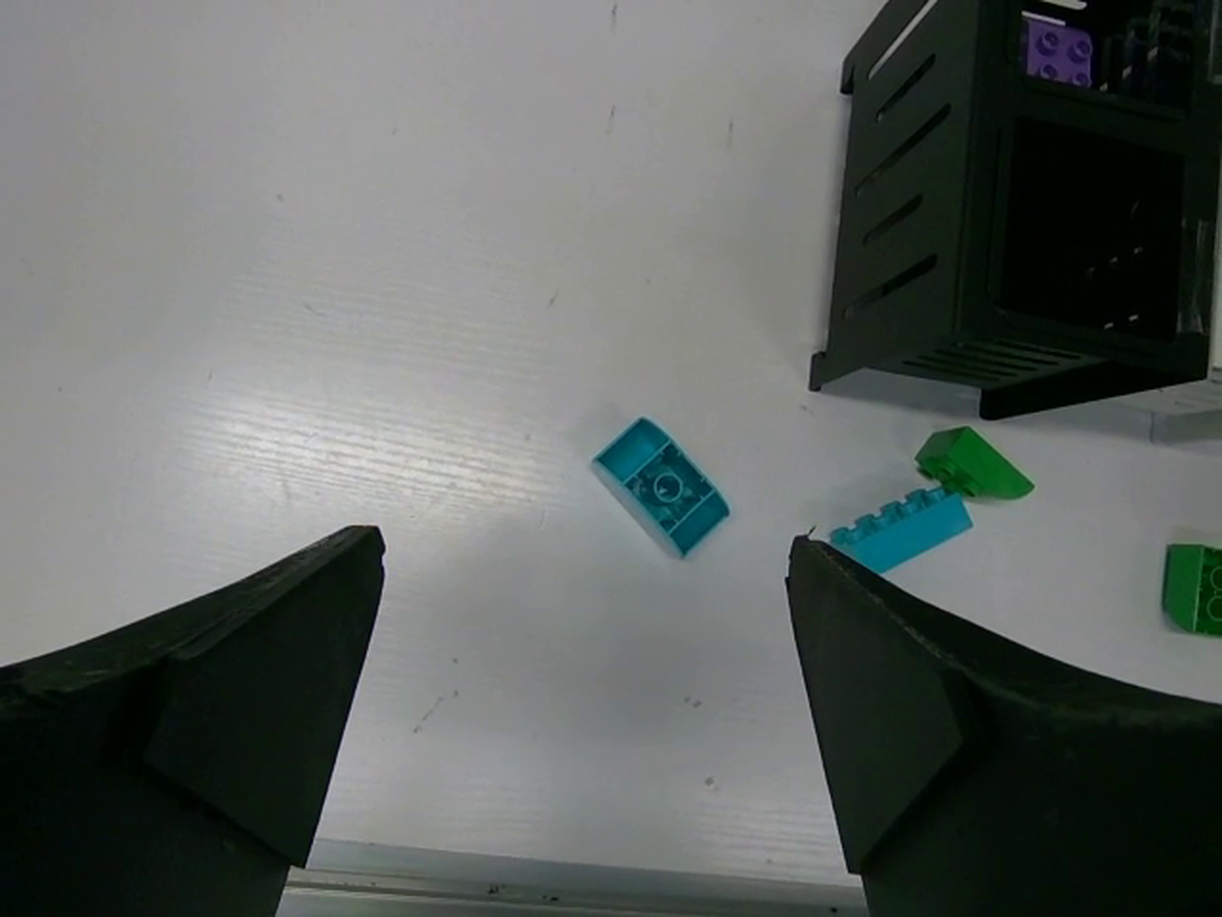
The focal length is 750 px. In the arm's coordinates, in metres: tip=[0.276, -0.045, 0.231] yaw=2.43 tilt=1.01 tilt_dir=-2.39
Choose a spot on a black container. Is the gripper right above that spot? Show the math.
Black container: pixel (1024, 253)
Going straight down, the gripper lands at: (525, 550)
Error right in the image ≈ 0.226 m
Error up in the image ≈ 0.142 m
Image right, in the arm's axes = (cos(yaw), sin(yaw)) = (cos(2.43), sin(2.43)) = (-0.757, 0.653)
Image up, in the arm's axes = (-sin(yaw), cos(yaw)) = (-0.653, -0.757)
Move = error right × image right + error up × image up = 0.226 × (-0.757, 0.653) + 0.142 × (-0.653, -0.757) = (-0.264, 0.040) m
Goal = tip + move = (0.276, -0.045) + (-0.264, 0.040) = (0.012, -0.005) m
Distance to move = √((-0.264)² + 0.040²) = 0.267 m
Lined up (within 0.02 m)? 0.267 ≥ 0.02, so no
